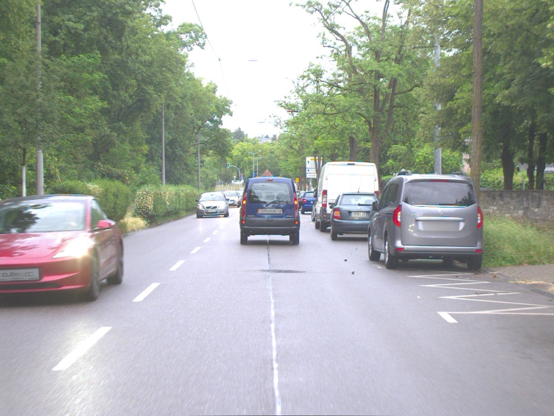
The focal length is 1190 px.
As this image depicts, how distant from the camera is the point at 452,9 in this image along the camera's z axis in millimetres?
44239

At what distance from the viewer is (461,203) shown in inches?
858

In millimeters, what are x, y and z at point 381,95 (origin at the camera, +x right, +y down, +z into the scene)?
(4813, -5174, 54924)

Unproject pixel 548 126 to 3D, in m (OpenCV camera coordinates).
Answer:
(8.68, -2.60, 37.91)

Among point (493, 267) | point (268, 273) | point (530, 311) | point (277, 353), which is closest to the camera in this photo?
point (277, 353)

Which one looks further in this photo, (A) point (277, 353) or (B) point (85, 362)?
(A) point (277, 353)

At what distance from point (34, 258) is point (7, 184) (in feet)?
113

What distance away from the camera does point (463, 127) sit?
149ft

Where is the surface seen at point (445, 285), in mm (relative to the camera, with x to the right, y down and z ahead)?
(2635, 1210, 18590)

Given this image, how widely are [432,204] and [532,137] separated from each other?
1856 cm

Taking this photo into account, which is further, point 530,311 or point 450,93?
point 450,93

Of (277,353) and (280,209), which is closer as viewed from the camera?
(277,353)

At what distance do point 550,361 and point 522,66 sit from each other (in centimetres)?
2512

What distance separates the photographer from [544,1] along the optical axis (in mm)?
29750

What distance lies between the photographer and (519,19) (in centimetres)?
3266

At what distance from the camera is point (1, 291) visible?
51.7 feet

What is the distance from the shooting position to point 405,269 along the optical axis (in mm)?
22215

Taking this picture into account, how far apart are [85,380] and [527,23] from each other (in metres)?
24.9

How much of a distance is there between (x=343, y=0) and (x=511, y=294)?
4019 centimetres

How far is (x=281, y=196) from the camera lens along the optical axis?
31.1 m

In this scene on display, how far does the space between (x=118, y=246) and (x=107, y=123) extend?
205 feet

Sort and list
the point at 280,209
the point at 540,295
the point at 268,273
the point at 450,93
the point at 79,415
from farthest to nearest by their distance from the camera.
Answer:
the point at 450,93 → the point at 280,209 → the point at 268,273 → the point at 540,295 → the point at 79,415

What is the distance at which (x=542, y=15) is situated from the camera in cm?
3243
